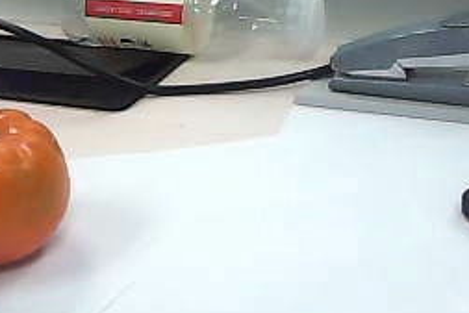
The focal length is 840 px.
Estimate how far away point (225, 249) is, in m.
0.416
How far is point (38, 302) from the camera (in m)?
0.392
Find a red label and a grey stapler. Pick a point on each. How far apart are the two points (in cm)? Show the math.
Red label: pixel (149, 12), depth: about 62.3 cm
Grey stapler: pixel (451, 62), depth: about 52.0 cm
Offset in the image plane: about 20.0 cm
Depth offset = 62.3 - 52.0 = 10.3 cm
Straight-line distance = sqrt(offset in the image plane^2 + depth offset^2) = sqrt(20.0^2 + 10.3^2) = 22.5 cm
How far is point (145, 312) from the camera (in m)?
0.379
